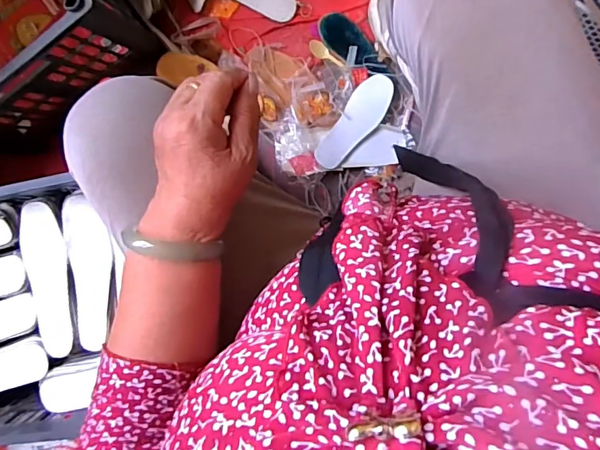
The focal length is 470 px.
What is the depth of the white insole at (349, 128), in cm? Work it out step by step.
Edge pixels: (387, 76), (324, 170)
Actual size ≈ 18.8 cm
Apparent size = √((387 − 324)² + (170 − 76)²) = 113 px
Depth = focal length × actual size / apparent size = 470 × 18.8 / 113 = 78.2 cm
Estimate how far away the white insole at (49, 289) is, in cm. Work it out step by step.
Edge pixels: (31, 201), (68, 356)
Actual size ≈ 23.2 cm
Apparent size = √((68 − 31)² + (356 − 201)²) = 159 px
Depth = focal length × actual size / apparent size = 470 × 23.2 / 159 = 68.6 cm
